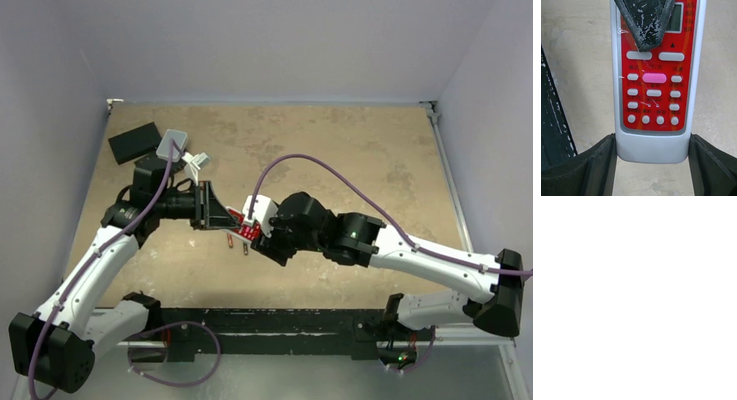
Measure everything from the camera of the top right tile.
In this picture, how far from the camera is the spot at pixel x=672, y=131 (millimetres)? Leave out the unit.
129
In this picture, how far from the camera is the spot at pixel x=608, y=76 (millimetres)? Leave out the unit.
345
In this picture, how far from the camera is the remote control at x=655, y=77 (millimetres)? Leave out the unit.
118
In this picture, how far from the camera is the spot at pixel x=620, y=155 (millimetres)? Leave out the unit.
139
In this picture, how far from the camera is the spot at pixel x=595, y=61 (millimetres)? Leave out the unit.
346
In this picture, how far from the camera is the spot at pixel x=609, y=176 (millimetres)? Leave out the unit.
111
